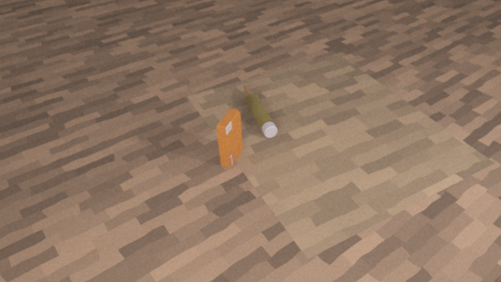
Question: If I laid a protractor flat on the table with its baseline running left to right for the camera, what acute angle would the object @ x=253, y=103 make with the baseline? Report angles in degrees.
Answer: 73

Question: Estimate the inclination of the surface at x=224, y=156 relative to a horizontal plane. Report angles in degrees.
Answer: 90

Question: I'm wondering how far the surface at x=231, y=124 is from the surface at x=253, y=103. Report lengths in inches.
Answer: 4

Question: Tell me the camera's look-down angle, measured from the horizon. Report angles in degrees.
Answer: 39

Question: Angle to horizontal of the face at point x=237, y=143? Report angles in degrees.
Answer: 90

